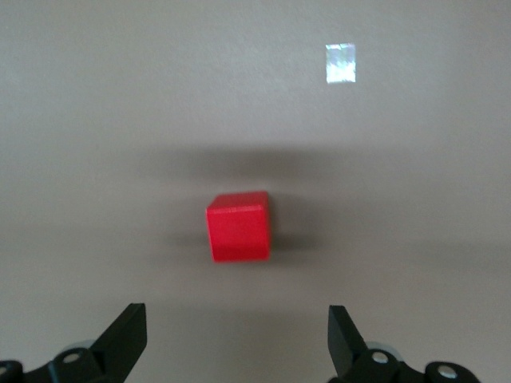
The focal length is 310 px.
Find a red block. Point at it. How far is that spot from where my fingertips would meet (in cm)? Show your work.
Where the fingertips would meet: pixel (238, 312), depth ≈ 16.4 cm
Red block: pixel (236, 217), depth ≈ 24.3 cm
Ahead = object depth - fingertip depth = 24.3 - 16.4 = 7.9 cm
Right of the fingertips ≈ -0.6 cm
Down from the fingertips ≈ -4.5 cm
Straight-line distance = √(ahead² + right² + down²) = √(7.9² + (-0.6)² + (-4.5)²) = 9.1 cm
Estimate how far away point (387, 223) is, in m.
0.286
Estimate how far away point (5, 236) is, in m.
0.315
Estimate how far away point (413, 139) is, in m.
0.265
